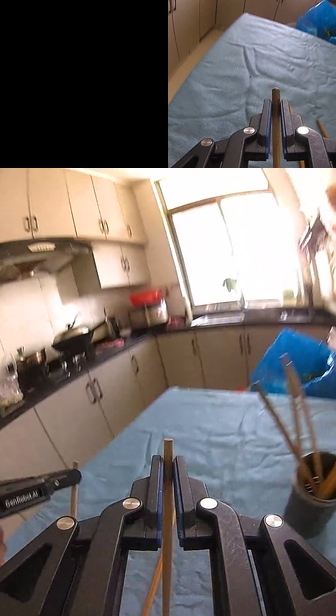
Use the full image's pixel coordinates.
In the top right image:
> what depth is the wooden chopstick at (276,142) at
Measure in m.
About 0.116 m
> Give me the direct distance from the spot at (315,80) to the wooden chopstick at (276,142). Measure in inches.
About 12.0 in
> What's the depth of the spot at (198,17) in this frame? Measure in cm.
About 121.6 cm
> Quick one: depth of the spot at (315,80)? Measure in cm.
About 36.7 cm
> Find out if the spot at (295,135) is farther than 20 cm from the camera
No
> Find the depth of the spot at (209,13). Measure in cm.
About 138.1 cm
